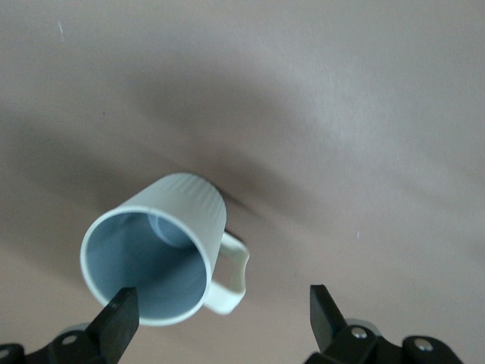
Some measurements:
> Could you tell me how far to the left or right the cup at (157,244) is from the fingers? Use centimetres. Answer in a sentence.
The side-to-side move that centers the gripper on the cup at (157,244) is 6.7 cm to the left.
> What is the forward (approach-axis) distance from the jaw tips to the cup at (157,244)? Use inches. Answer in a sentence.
Only counting the approach direction, the cup at (157,244) is forward of the fingertip plane by 3.9 in.
